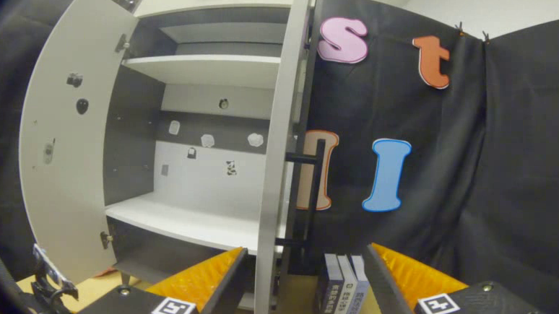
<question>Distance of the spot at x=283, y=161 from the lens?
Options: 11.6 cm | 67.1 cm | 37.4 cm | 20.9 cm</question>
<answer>20.9 cm</answer>
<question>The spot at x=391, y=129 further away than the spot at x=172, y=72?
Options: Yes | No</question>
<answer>Yes</answer>
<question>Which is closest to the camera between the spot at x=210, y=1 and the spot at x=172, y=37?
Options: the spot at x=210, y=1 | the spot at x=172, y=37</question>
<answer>the spot at x=210, y=1</answer>
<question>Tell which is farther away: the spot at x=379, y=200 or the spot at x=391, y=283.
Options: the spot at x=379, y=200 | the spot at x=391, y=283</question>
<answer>the spot at x=379, y=200</answer>
